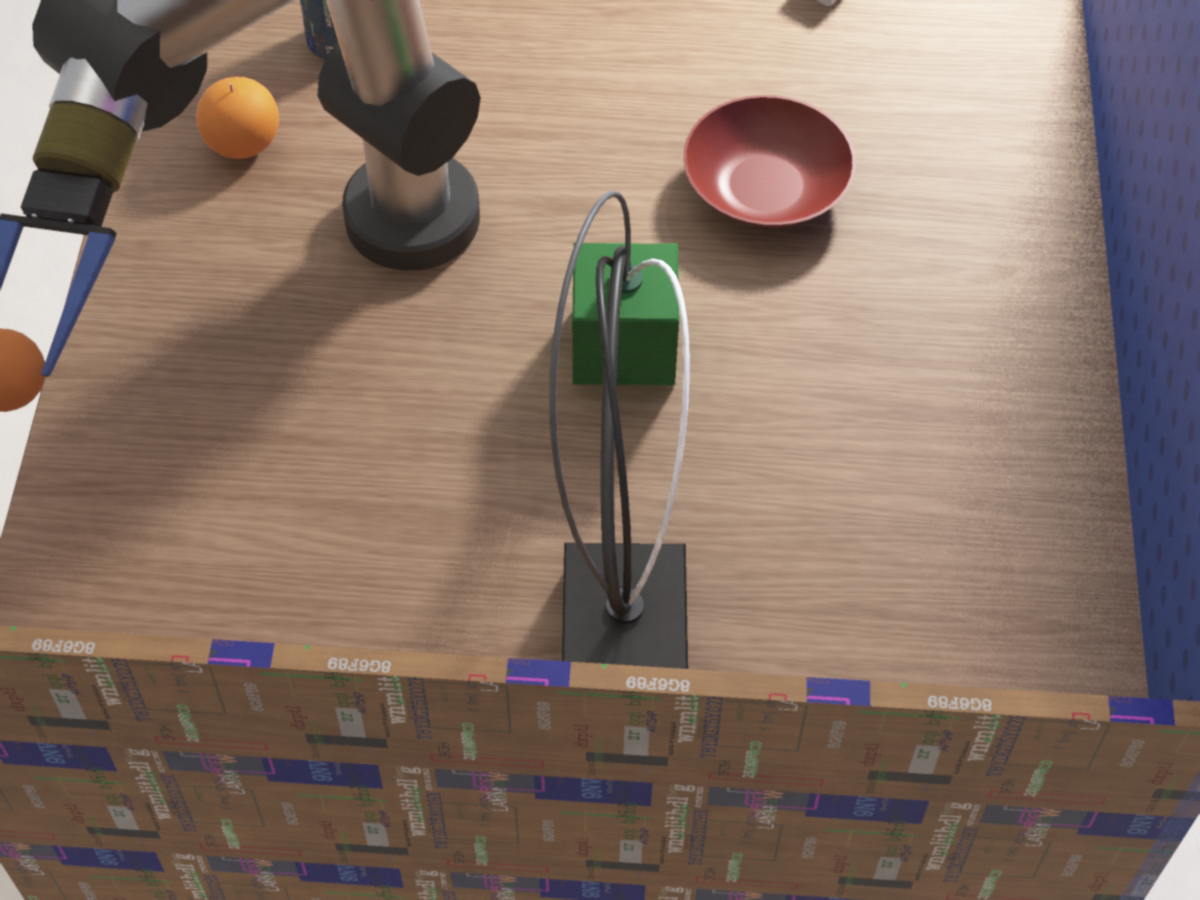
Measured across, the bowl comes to 0.5 ft.
